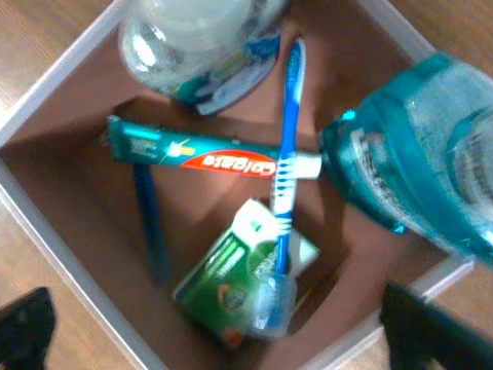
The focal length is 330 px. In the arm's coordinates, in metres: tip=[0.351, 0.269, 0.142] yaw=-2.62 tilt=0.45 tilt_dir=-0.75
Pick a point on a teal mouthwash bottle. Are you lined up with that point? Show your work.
Teal mouthwash bottle: pixel (435, 154)
Spot straight below the gripper: (232, 236)
Error right in the image ≈ 0.067 m
Error up in the image ≈ 0.044 m
Image right, in the arm's axes = (cos(yaw), sin(yaw)) = (cos(-2.62), sin(-2.62)) = (-0.867, -0.498)
Image up, in the arm's axes = (-sin(yaw), cos(yaw)) = (0.498, -0.867)
Move = error right × image right + error up × image up = 0.067 × (-0.867, -0.498) + 0.044 × (0.498, -0.867) = (-0.036, -0.072) m
Goal = tip + move = (0.351, 0.269) + (-0.036, -0.072) = (0.315, 0.197) m
Length of the move = √((-0.036)² + (-0.072)²) = 0.080 m
Lined up (within 0.02 m)? 0.080 ≥ 0.02, so no
